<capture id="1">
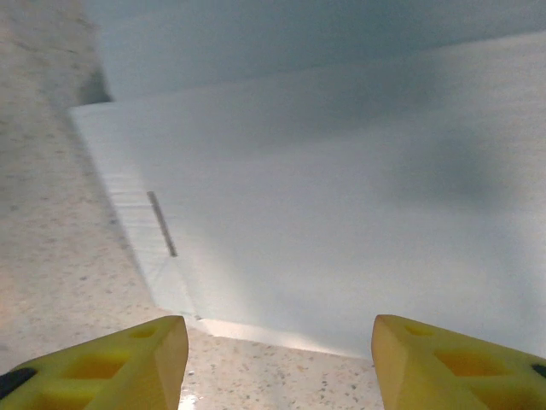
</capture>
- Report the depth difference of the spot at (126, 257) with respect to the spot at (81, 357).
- About 6.3 inches
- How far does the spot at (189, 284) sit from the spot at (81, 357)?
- About 5.4 inches
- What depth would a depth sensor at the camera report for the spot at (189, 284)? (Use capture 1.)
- About 8.1 inches
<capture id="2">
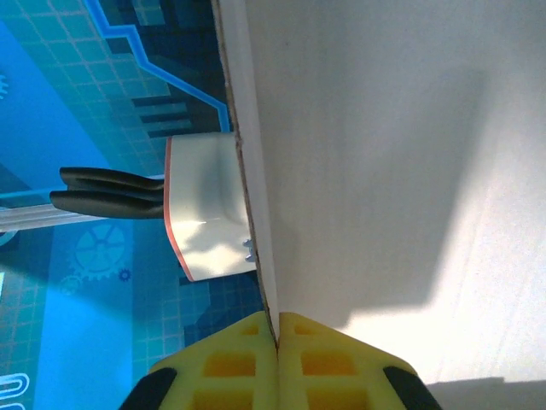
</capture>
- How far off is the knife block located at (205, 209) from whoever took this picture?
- About 11.7 inches
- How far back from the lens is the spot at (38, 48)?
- About 17.8 inches
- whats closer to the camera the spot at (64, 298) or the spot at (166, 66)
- The spot at (166, 66)
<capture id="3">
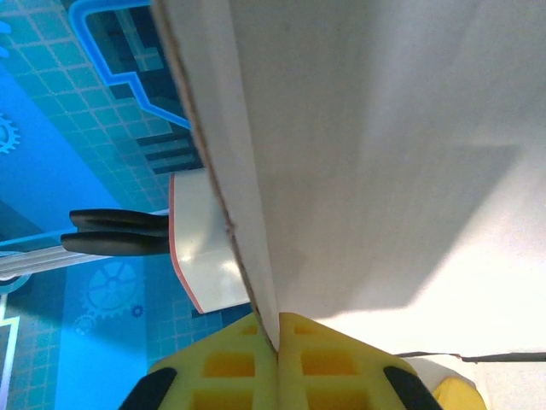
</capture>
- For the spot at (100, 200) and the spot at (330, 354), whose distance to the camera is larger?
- The spot at (100, 200)
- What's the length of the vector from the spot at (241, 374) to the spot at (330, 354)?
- About 0.8 inches
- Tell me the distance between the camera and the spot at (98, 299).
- About 30.8 inches
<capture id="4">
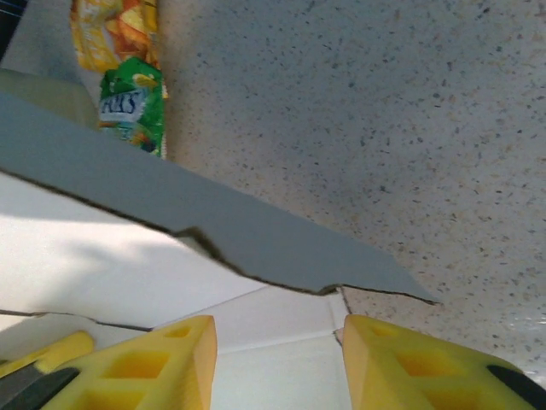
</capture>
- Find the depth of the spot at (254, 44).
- About 9.7 inches
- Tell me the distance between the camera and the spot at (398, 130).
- About 7.7 inches
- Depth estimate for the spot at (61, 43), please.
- About 16.8 inches
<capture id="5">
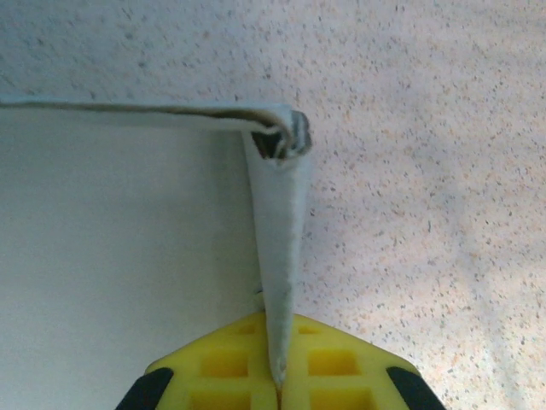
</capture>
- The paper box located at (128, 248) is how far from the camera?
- About 6.0 inches
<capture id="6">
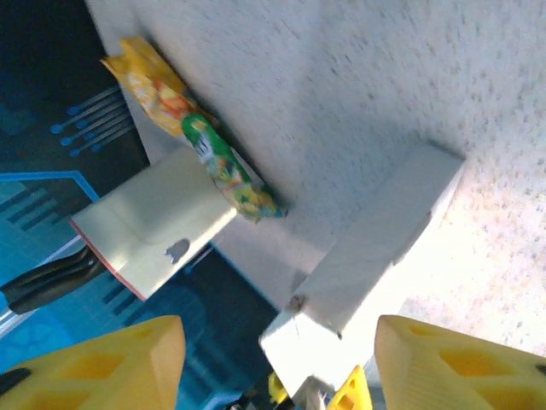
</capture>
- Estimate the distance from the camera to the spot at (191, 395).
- About 31.5 inches
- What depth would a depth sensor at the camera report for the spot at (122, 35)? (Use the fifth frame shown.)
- About 7.2 inches
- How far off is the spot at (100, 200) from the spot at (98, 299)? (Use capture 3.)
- About 9.8 inches
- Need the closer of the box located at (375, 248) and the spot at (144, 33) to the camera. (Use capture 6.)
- The box located at (375, 248)
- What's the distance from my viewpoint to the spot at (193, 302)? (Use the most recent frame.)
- About 35.1 inches
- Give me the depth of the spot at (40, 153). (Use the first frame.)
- About 8.6 inches
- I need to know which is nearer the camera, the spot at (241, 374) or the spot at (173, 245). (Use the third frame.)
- The spot at (241, 374)
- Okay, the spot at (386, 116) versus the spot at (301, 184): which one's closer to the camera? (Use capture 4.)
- The spot at (386, 116)
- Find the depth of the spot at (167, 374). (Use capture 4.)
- About 2.4 inches
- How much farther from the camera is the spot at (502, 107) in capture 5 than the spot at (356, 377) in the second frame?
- 8.8 inches
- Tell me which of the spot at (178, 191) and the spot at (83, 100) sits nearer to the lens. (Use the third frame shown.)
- The spot at (178, 191)
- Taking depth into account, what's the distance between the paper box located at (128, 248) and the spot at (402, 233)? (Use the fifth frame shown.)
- About 6.8 inches
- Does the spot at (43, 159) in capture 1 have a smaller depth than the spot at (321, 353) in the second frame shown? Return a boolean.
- False
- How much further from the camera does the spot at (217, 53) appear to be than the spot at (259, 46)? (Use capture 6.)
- About 1.9 inches
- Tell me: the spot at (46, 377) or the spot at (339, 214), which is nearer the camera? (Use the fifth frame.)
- The spot at (46, 377)
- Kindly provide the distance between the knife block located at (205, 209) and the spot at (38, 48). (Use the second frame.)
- About 14.8 inches
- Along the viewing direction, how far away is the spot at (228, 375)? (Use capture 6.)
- About 32.6 inches
